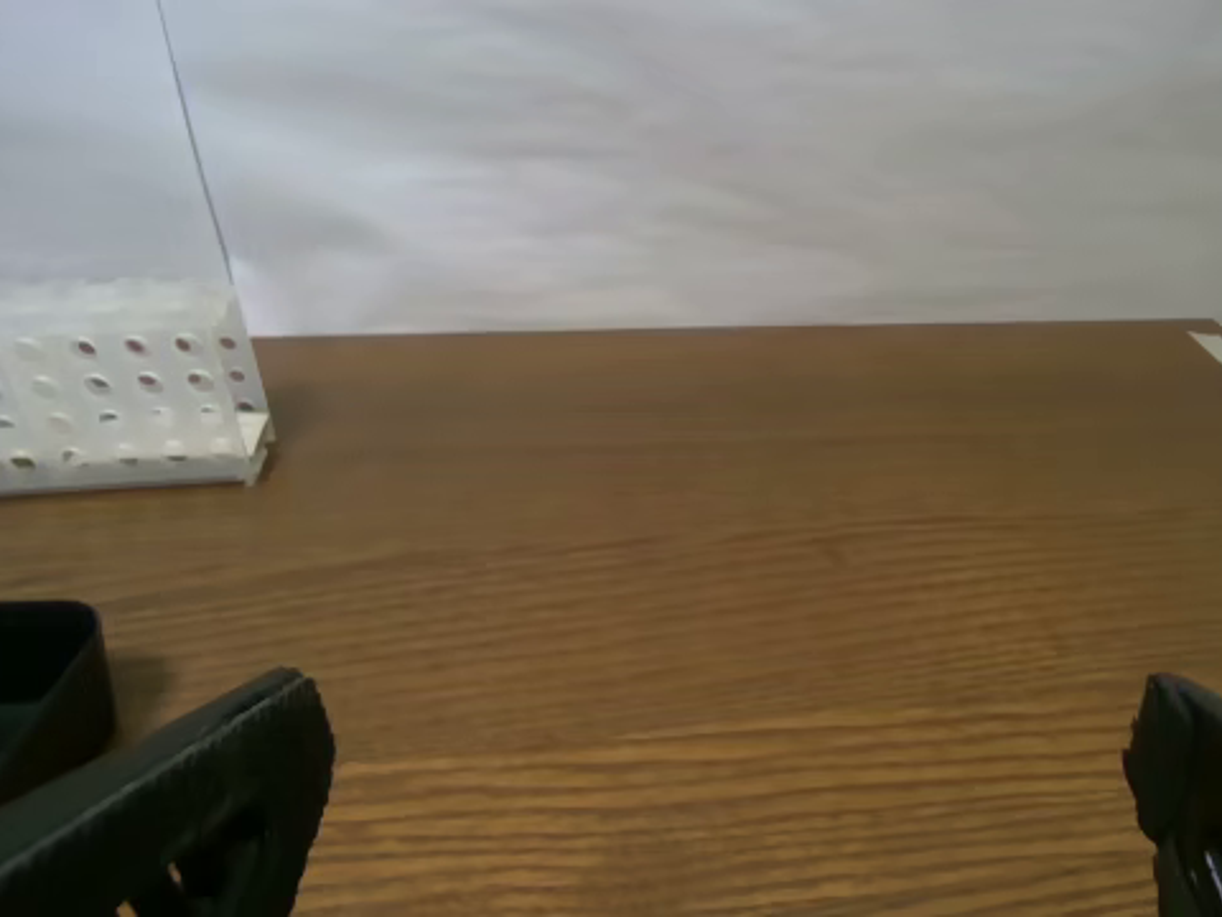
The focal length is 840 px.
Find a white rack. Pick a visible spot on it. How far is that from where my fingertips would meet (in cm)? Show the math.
Where the fingertips would meet: at (729, 723), depth ≈ 9.9 cm
White rack: at (87, 380), depth ≈ 39.3 cm
Forward = object depth - fingertip depth = 39.3 - 9.9 = 29.4 cm
Right of the fingertips ≈ -30.4 cm
Down from the fingertips ≈ -7.1 cm
Distance = √(forward² + right² + down²) = √(29.4² + (-30.4)² + (-7.1)²) = 42.9 cm
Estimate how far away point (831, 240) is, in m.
0.619
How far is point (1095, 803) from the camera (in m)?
0.294
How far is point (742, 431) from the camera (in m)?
0.505
